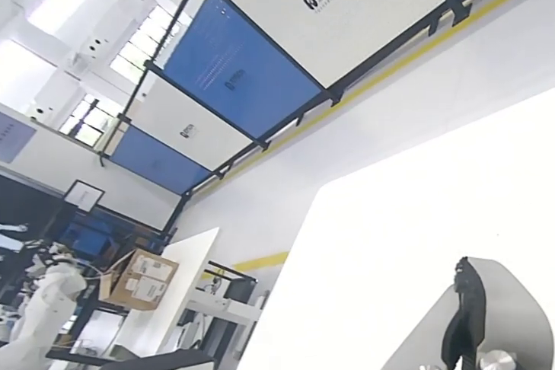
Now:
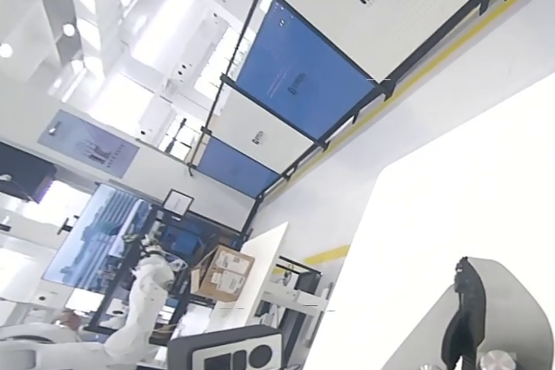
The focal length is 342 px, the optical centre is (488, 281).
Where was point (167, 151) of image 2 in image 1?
[72, 135]
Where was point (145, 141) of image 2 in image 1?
[42, 122]
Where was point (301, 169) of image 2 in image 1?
[236, 167]
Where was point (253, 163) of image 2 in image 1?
[180, 157]
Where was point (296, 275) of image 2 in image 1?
[227, 281]
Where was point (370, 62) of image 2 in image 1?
[316, 66]
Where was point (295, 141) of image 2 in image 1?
[230, 138]
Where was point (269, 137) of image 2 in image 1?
[200, 131]
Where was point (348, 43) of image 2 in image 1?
[293, 44]
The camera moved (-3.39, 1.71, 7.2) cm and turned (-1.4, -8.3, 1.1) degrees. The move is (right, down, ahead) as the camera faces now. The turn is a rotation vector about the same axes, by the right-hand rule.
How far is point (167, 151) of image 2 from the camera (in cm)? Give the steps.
Match in image 1: (72, 135)
Lens distortion: too large to triangulate
Estimated depth ≈ 392.2 cm
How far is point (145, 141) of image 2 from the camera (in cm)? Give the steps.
Match in image 1: (42, 122)
Lens distortion: too large to triangulate
Estimated depth ≈ 380.6 cm
